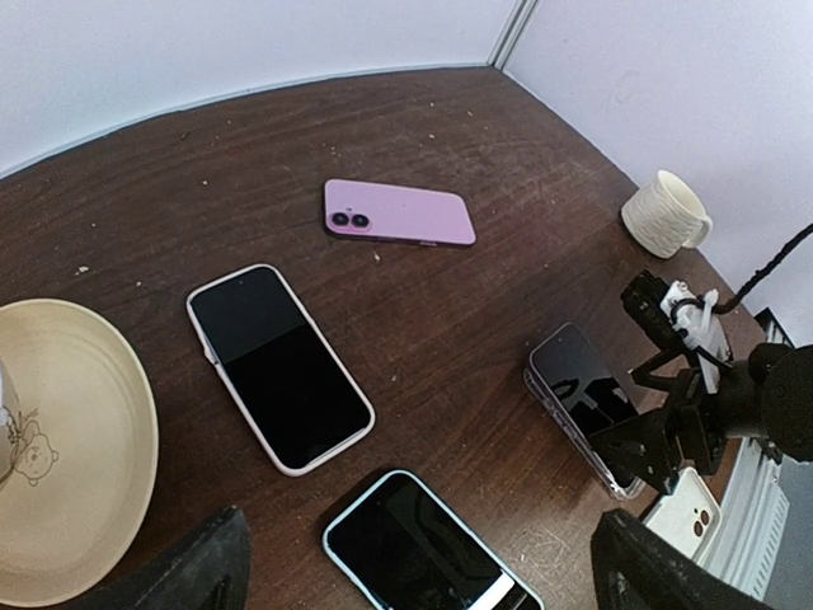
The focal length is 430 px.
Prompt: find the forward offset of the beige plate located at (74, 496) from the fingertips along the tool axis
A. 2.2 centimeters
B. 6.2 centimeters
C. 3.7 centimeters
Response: B

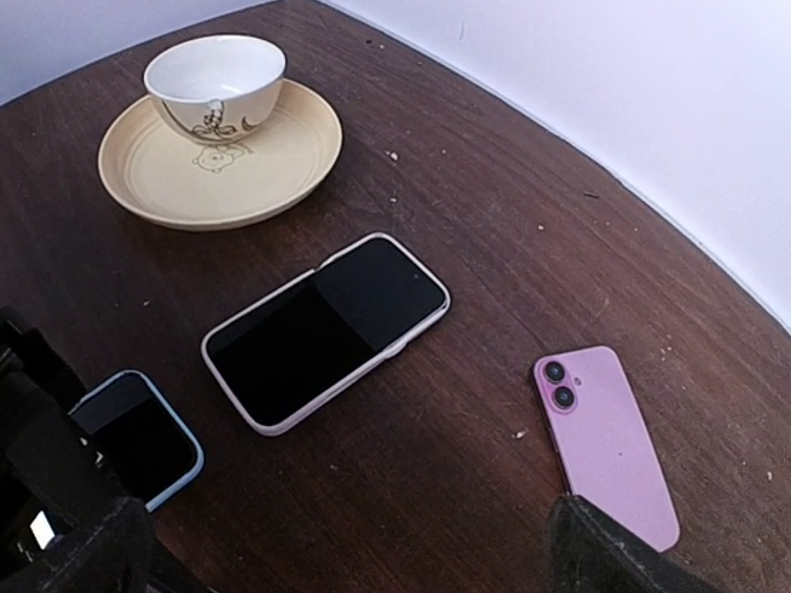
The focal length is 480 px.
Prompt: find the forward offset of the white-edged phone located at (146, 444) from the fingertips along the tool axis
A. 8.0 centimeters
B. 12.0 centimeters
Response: B

